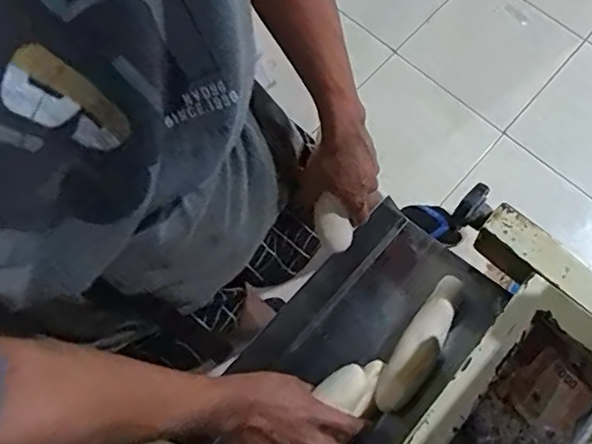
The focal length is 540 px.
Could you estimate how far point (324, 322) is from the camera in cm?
79.1

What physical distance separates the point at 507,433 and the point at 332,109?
0.347 m

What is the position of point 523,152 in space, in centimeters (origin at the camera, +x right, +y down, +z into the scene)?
(62.7, -19.1, 137.1)

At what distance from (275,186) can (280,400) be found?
0.218 m

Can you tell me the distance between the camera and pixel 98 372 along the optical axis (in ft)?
1.486

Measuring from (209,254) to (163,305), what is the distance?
0.075 metres

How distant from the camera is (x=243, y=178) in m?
0.499

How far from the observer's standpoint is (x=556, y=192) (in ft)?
4.338

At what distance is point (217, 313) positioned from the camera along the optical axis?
2.304 feet

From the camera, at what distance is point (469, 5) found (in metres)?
1.566

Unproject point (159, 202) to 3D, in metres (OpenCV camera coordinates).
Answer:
(-0.089, -0.016, 0.400)

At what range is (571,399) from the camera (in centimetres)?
48.1

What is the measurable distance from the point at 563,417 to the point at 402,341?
0.688 feet

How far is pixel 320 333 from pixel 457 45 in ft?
3.903

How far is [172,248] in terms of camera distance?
47.0cm

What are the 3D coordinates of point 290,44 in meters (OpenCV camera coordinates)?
(-0.002, -0.161, 0.481)

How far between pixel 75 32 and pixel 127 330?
13.60 inches

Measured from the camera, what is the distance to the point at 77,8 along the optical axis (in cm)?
27.2
